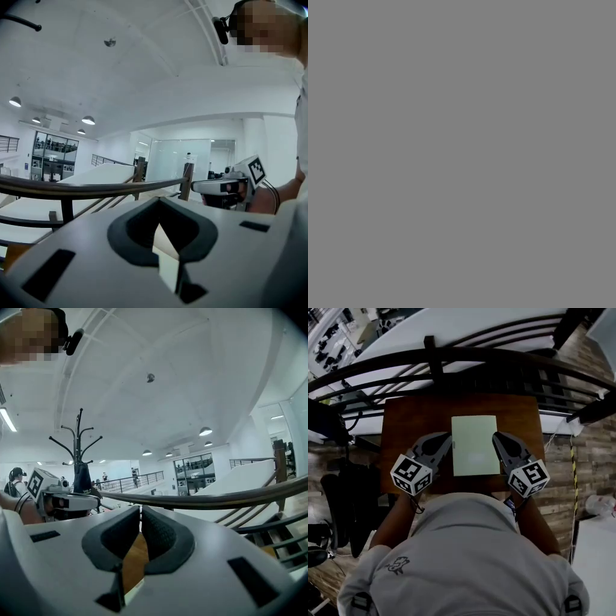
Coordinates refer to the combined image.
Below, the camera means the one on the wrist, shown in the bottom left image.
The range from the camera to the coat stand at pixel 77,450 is 1.7 feet.
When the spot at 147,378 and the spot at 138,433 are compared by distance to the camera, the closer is the spot at 147,378.
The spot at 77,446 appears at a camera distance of 1.7 feet.
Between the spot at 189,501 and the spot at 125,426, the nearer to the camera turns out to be the spot at 189,501.
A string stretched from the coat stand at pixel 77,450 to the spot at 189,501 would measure 2.7 feet.
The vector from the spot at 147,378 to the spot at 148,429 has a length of 11.3 feet.
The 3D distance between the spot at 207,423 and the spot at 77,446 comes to 19.7 feet.
